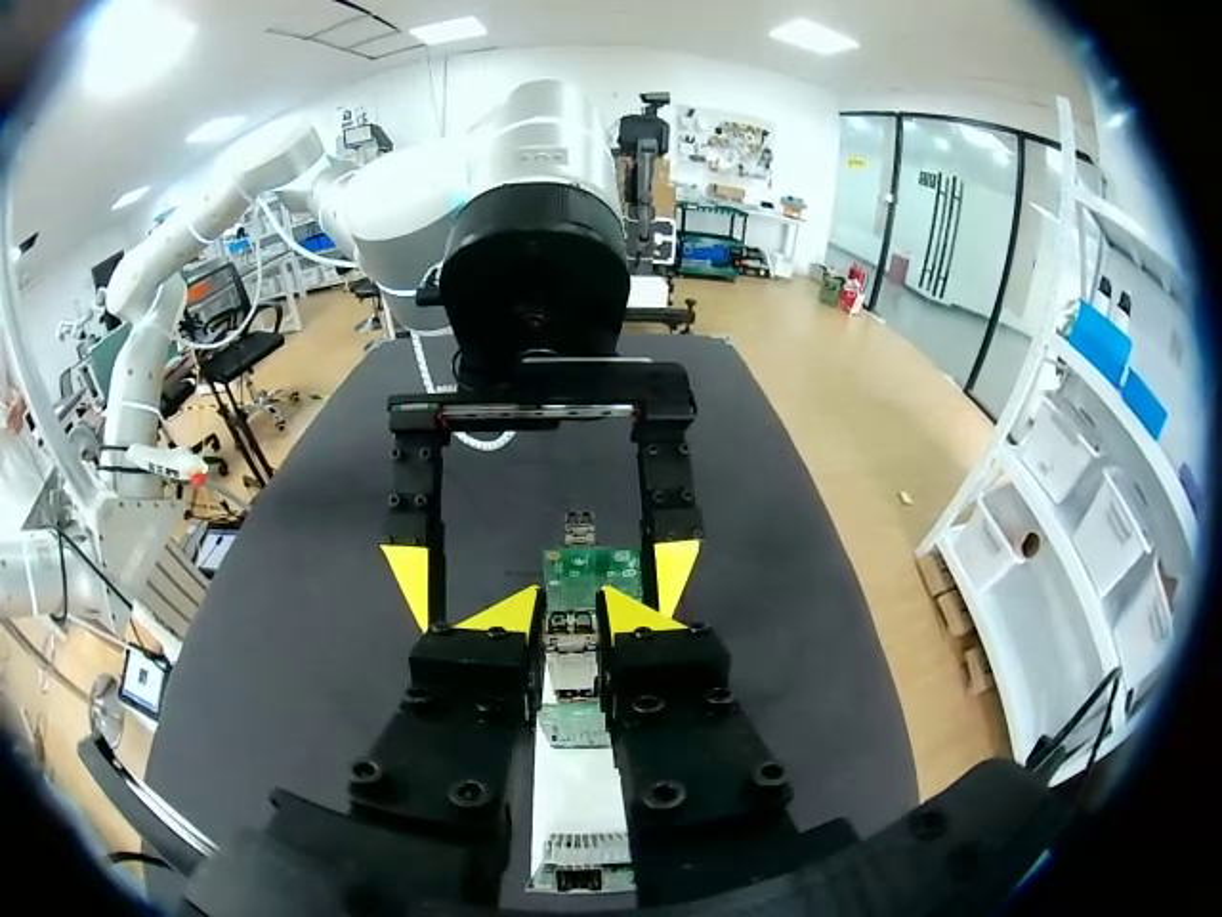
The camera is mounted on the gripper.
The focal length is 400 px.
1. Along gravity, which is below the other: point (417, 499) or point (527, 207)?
point (417, 499)
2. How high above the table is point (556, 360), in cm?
22.1
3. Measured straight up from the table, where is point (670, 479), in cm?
18.7
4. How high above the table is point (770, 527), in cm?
0.0
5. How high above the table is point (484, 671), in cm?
21.9
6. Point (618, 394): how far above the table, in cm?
21.1
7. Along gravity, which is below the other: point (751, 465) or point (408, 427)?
point (751, 465)
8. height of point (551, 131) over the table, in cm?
32.5
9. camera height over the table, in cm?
30.1
